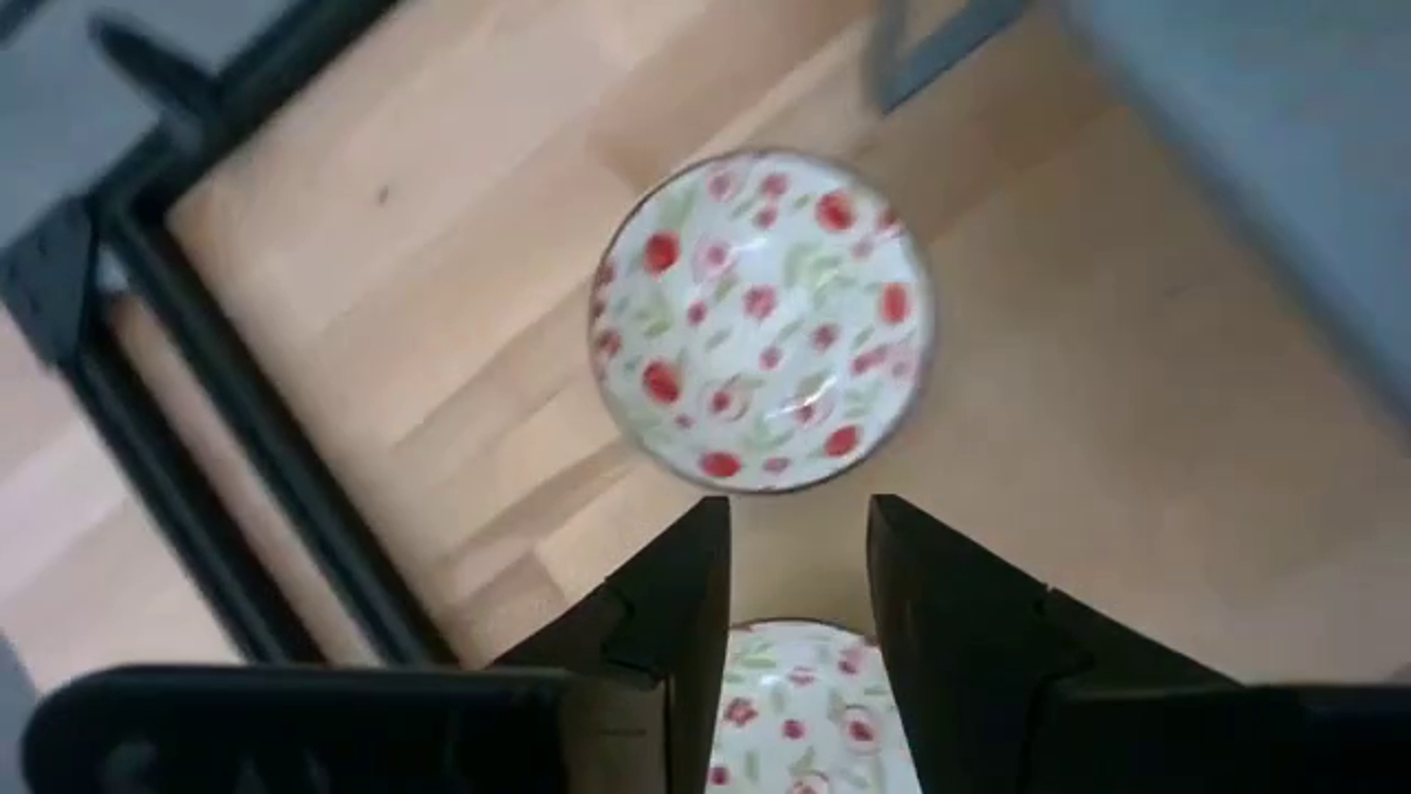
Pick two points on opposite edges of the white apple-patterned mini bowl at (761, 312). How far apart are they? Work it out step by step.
Physical size ~ 12.1 cm
Edge pixels: (761, 151), (761, 490)
Size in the image = 490 - 151 = 339 px
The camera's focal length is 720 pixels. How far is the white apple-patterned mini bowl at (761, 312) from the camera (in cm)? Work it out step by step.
Distance = focal length * physical size / size in the image = 720 * 12.1 / 339 = 25.7 cm
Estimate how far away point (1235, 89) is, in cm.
14.4
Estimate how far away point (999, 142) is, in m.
0.29
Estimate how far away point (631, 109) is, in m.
0.31
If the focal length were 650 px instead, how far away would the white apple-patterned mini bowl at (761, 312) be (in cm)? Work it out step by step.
Distance = focal length * physical size / size in the image = 650 * 12.1 / 339 = 23.2 cm
